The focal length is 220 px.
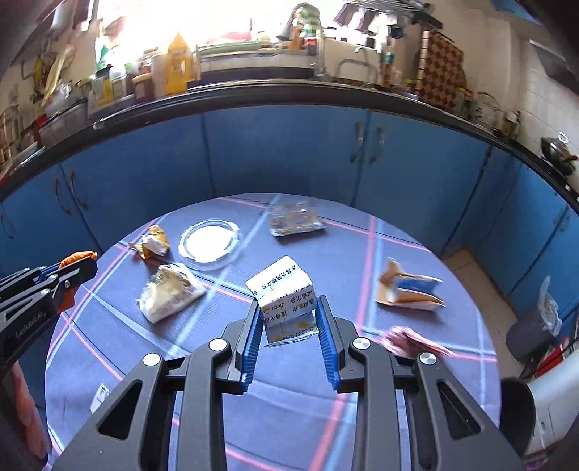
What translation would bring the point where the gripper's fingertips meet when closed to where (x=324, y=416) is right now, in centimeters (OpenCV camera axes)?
(2.8, 10.7, 1.6)

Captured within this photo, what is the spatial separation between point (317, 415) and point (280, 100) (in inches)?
19.31

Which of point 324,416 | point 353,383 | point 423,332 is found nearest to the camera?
point 353,383

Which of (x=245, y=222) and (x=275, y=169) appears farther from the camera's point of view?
(x=275, y=169)

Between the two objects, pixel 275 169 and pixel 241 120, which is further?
pixel 275 169

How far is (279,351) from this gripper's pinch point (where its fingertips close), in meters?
0.088

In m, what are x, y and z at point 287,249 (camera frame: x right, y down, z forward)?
(-0.002, 0.005, 0.286)

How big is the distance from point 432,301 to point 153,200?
0.548 metres

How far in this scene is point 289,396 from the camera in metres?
0.159

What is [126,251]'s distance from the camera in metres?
0.271

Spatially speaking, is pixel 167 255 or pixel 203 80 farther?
pixel 203 80

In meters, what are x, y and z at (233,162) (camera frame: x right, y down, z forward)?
(-0.119, -0.178, 0.443)

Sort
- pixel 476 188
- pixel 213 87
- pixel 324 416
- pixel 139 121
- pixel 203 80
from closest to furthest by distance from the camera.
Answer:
pixel 324 416, pixel 139 121, pixel 213 87, pixel 203 80, pixel 476 188

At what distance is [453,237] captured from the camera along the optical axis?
38.64 inches

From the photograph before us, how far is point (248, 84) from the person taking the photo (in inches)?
14.18

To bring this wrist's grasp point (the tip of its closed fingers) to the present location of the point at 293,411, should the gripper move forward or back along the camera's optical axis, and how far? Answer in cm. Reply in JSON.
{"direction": "forward", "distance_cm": 2.0}

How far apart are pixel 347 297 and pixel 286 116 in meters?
0.370

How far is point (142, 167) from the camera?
37.5cm

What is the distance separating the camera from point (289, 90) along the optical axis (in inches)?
14.47

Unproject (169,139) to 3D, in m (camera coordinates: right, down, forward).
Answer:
(-0.238, -0.212, 0.360)

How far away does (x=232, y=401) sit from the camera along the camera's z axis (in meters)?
0.153

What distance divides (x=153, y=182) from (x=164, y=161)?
0.185 ft

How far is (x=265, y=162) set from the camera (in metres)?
0.464

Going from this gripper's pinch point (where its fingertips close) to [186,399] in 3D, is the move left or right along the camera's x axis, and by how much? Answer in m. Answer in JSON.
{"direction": "left", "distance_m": 0.030}

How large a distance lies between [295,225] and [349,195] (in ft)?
1.143

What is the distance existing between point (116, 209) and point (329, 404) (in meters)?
0.563

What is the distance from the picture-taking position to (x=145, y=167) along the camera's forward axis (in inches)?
14.85
